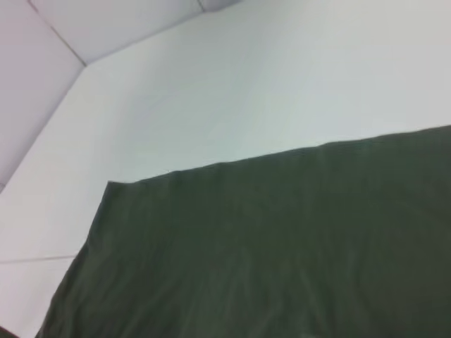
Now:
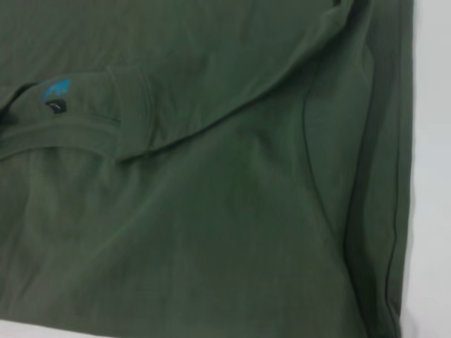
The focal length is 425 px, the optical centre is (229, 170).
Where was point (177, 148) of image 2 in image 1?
out of view
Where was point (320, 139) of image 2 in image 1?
out of view
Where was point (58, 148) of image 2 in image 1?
out of view
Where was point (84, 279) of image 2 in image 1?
out of view
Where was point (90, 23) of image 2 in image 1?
[211, 252]
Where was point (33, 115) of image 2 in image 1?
out of view
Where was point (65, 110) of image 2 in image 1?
out of view
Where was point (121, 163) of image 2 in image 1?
out of view
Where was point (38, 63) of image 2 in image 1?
[163, 286]
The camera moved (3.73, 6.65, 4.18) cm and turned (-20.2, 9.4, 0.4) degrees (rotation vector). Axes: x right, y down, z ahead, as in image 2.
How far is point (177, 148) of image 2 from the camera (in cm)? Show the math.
Match in image 1: out of view, so can't triangulate
Estimated depth ≈ 31.1 cm
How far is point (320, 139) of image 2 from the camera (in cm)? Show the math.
Match in image 1: out of view, so can't triangulate
Estimated depth ≈ 26.8 cm
